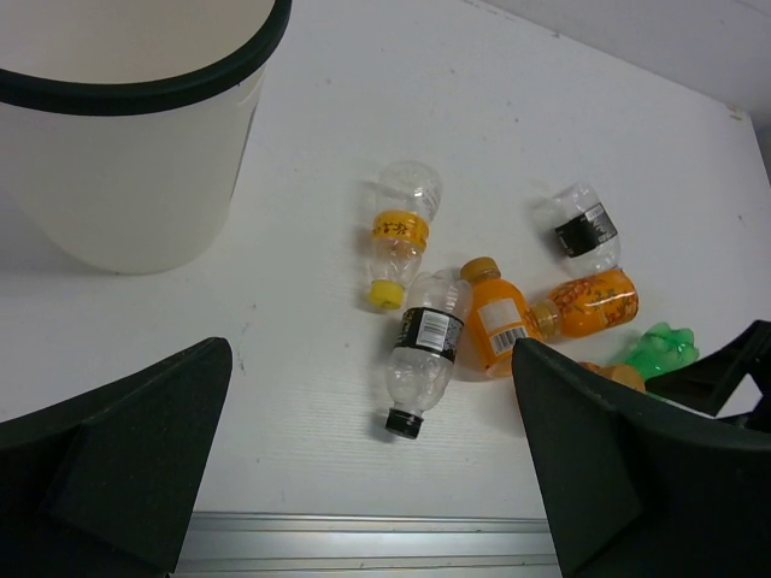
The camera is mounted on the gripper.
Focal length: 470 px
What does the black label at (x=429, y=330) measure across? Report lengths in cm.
approx. 3.7cm
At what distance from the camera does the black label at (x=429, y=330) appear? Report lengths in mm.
approx. 415mm
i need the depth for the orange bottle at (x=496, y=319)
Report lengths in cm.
approx. 43.7cm
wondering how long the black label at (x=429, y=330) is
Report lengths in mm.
approx. 53mm
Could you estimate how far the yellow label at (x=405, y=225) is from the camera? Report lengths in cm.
approx. 44.4cm
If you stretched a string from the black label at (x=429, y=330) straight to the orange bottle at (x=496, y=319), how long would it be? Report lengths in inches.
approx. 2.7in
